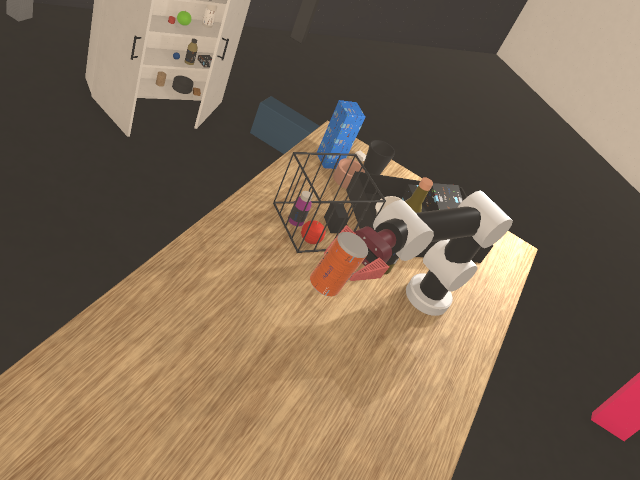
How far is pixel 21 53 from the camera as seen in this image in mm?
3435

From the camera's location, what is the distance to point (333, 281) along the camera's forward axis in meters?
1.207

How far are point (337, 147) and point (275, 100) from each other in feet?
5.756

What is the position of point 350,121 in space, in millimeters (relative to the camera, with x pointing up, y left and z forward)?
(348, -89, 1861)

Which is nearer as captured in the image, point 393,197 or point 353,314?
point 353,314

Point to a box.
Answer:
(336, 217)

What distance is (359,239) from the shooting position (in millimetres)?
1206

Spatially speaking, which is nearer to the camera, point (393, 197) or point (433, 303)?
point (433, 303)

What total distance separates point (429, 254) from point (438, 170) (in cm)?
256.7

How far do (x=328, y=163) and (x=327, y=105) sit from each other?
2310mm

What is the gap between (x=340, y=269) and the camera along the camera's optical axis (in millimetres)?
1187

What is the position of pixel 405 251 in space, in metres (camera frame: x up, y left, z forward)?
(-0.025, -0.187, 1.389)

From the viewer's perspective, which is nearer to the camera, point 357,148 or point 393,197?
point 393,197

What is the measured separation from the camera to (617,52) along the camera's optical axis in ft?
16.200

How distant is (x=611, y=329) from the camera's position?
3.500 meters

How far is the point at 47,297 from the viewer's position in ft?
7.902

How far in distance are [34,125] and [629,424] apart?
3105 mm

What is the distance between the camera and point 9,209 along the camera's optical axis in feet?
8.682

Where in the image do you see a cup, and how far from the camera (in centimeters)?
(378, 156), 195.5 centimeters
